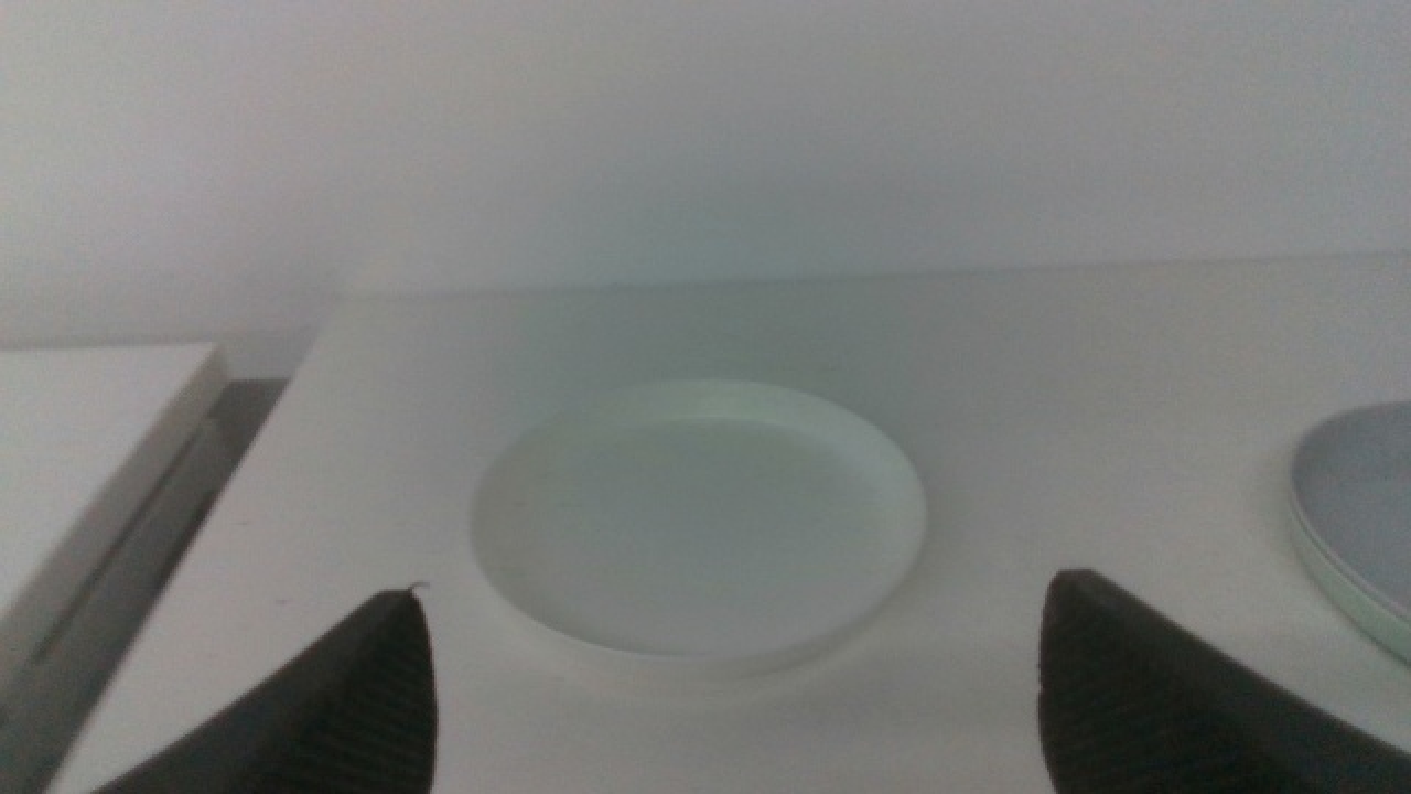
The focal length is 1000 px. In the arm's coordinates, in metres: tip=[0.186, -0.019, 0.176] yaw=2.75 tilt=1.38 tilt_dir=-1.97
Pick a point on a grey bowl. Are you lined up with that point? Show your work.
Grey bowl: pixel (1363, 501)
Spot straight below the gripper: below the picture
Offset right in the picture ≈ 0.279 m
Offset up in the picture ≈ 0.249 m
Picture right, in the arm's axes = (cos(yaw), sin(yaw)) = (cos(2.75), sin(2.75)) = (-0.924, 0.382)
Picture up, in the arm's axes = (-sin(yaw), cos(yaw)) = (-0.382, -0.924)
Move = offset right × picture right + offset up × picture up = 0.279 × (-0.924, 0.382) + 0.249 × (-0.382, -0.924) = (-0.353, -0.123) m
Goal = tip + move = (0.186, -0.019) + (-0.353, -0.123) = (-0.167, -0.142) m
Length of the move = √((-0.353)² + (-0.123)²) = 0.374 m
Lined up (within 0.02 m)? 0.374 ≥ 0.02, so no
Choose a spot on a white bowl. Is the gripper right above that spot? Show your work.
White bowl: pixel (702, 523)
Spot straight below the gripper: below the picture
Offset right in the picture ≈ -0.001 m
Offset up in the picture ≈ 0.251 m
Picture right, in the arm's axes = (cos(yaw), sin(yaw)) = (cos(2.75), sin(2.75)) = (-0.924, 0.382)
Picture up, in the arm's axes = (-sin(yaw), cos(yaw)) = (-0.382, -0.924)
Move = offset right × picture right + offset up × picture up = -0.001 × (-0.924, 0.382) + 0.251 × (-0.382, -0.924) = (-0.095, -0.232) m
Goal = tip + move = (0.186, -0.019) + (-0.095, -0.232) = (0.091, -0.251) m
Length of the move = √((-0.095)² + (-0.232)²) = 0.251 m
Lined up (within 0.02 m)? 0.251 ≥ 0.02, so no
